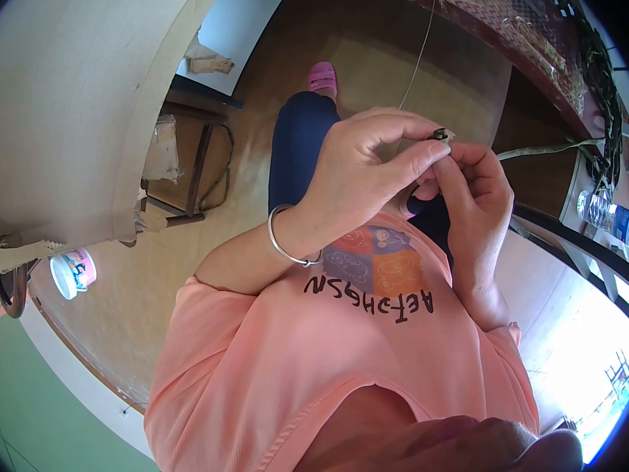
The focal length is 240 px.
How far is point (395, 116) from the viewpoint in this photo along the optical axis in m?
0.14

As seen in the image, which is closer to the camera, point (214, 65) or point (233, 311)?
point (233, 311)

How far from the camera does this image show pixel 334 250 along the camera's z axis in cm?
29.6

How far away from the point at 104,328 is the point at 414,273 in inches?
96.86

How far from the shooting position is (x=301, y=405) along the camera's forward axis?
150mm

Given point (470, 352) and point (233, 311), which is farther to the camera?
point (233, 311)

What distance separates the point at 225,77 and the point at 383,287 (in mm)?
640

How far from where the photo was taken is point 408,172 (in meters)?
0.14

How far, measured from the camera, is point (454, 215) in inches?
5.94

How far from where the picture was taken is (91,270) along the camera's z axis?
3.722 ft

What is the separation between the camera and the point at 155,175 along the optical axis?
397 millimetres

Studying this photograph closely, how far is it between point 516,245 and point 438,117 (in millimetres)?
692

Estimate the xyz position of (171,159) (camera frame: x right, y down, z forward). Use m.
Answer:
(-0.273, -0.148, 0.391)

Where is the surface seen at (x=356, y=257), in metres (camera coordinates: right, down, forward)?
(0.052, 0.026, 0.297)

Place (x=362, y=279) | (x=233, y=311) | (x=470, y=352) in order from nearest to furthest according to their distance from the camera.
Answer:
1. (x=470, y=352)
2. (x=233, y=311)
3. (x=362, y=279)

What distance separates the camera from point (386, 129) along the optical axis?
0.456 ft

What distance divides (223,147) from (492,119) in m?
1.03

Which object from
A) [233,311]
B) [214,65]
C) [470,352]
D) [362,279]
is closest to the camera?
[470,352]

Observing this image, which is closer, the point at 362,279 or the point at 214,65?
the point at 362,279

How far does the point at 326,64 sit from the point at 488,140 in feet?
2.06

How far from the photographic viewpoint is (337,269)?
0.863 ft

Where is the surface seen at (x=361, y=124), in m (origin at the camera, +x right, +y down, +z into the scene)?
(0.031, -0.071, 0.141)

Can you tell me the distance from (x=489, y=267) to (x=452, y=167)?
0.09m
